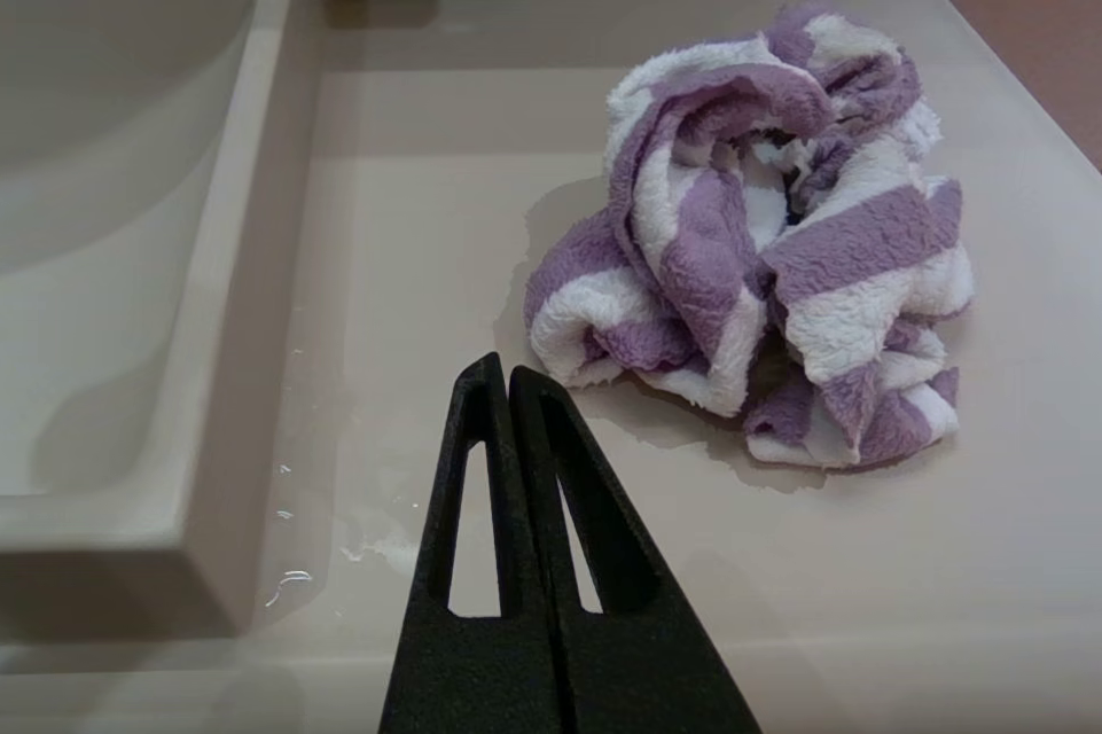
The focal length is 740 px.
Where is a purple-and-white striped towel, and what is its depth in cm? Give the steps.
Location: (642, 279)
Edge pixels: (604, 161), (967, 302)
Apparent size = √((967 - 604)² + (302 - 161)²) = 389 px
Actual size ≈ 13.5 cm
Depth = focal length × actual size / apparent size = 740 × 13.5 / 389 = 25.7 cm
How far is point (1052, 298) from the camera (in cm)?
28.1
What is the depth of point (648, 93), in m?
0.252
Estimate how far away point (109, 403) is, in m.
0.300
